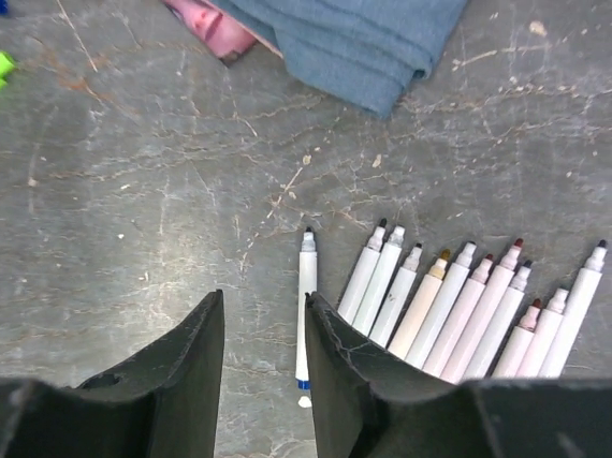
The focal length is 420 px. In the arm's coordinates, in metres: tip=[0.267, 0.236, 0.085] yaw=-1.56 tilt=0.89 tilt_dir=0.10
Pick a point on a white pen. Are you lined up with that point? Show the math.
White pen: at (587, 279)
Spot straight below the gripper: (279, 290)
Offset right in the image ≈ 0.152 m
Offset up in the image ≈ 0.007 m
Image right, in the arm's axes = (cos(yaw), sin(yaw)) = (cos(-1.56), sin(-1.56)) = (0.011, -1.000)
Image up, in the arm's axes = (-sin(yaw), cos(yaw)) = (1.000, 0.011)
Move = offset right * image right + offset up * image up = 0.152 * (0.011, -1.000) + 0.007 * (1.000, 0.011) = (0.009, -0.152) m
Target = tip + move = (0.267, 0.236) + (0.009, -0.152) = (0.276, 0.084) m
Distance to move = sqrt(0.009^2 + (-0.152)^2) = 0.152 m
Lined up (within 0.02 m)? 0.152 >= 0.02, so no
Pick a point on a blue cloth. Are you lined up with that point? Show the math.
Blue cloth: at (359, 50)
Spot straight below the gripper: (279, 290)
Offset right in the image ≈ 0.038 m
Offset up in the image ≈ 0.112 m
Image right, in the arm's axes = (cos(yaw), sin(yaw)) = (cos(-1.56), sin(-1.56)) = (0.011, -1.000)
Image up, in the arm's axes = (-sin(yaw), cos(yaw)) = (1.000, 0.011)
Move = offset right * image right + offset up * image up = 0.038 * (0.011, -1.000) + 0.112 * (1.000, 0.011) = (0.112, -0.037) m
Target = tip + move = (0.267, 0.236) + (0.112, -0.037) = (0.379, 0.199) m
Distance to move = sqrt(0.112^2 + (-0.037)^2) = 0.118 m
Lined up (within 0.02 m)? 0.118 >= 0.02, so no
